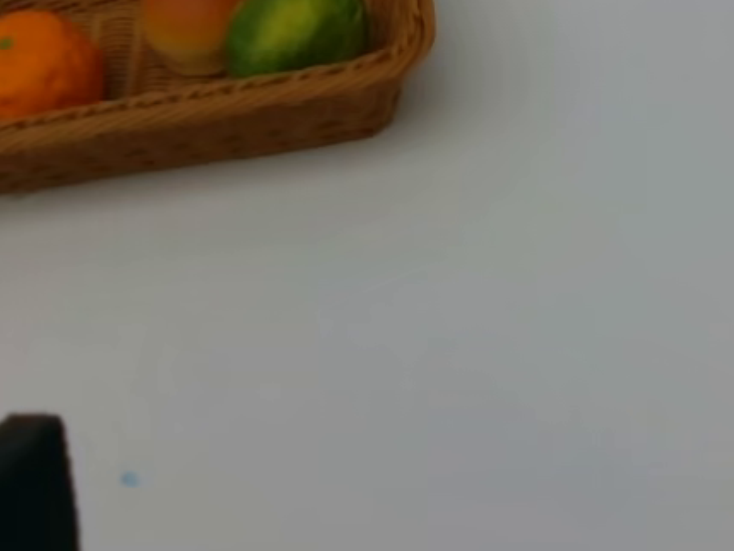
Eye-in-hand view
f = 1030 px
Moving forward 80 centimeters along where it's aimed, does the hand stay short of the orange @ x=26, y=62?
No.
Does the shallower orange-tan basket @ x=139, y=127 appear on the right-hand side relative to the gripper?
No.
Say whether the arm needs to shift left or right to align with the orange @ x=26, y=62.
Left.
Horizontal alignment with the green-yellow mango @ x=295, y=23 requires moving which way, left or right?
Left.
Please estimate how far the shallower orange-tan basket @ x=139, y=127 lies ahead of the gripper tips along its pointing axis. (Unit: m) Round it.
0.35 meters.
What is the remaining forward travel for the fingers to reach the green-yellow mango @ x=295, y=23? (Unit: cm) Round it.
40 centimeters.
